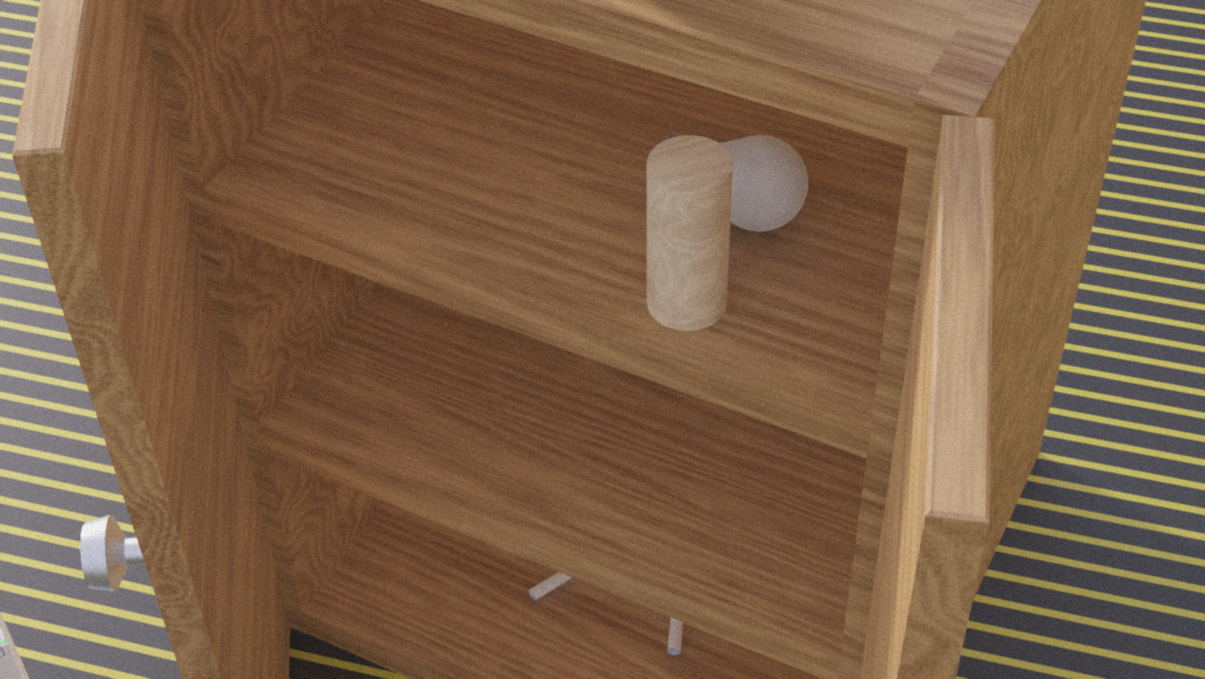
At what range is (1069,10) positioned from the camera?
23.29 inches

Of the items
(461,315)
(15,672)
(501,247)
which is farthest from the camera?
(461,315)

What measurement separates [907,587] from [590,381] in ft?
1.21

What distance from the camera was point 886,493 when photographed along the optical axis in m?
0.63

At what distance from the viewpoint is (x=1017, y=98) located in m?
0.56

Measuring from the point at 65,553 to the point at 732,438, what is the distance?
36.9cm

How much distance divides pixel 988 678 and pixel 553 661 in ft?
0.68

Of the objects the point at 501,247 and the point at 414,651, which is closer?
the point at 501,247

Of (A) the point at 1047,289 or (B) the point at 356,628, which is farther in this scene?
(B) the point at 356,628

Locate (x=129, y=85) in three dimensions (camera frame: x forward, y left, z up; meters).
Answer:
(0.604, 0.154, 0.083)

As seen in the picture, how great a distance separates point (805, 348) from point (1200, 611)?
0.37m

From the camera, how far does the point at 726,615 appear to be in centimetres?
72.2

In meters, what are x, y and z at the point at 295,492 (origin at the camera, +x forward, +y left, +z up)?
(0.843, 0.140, -0.070)

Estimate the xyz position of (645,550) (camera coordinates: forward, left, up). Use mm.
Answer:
(743, -17, -85)

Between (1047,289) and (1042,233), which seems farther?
(1047,289)

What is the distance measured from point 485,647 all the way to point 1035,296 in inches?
12.17

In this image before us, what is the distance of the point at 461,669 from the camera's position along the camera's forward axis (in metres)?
0.87

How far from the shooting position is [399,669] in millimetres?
883

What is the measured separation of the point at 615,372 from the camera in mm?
810

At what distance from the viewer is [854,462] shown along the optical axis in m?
0.77

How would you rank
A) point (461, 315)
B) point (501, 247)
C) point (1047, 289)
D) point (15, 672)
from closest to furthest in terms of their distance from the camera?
point (501, 247) < point (15, 672) < point (1047, 289) < point (461, 315)

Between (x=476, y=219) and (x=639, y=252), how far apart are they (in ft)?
0.20

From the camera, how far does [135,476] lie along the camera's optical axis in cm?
59.9
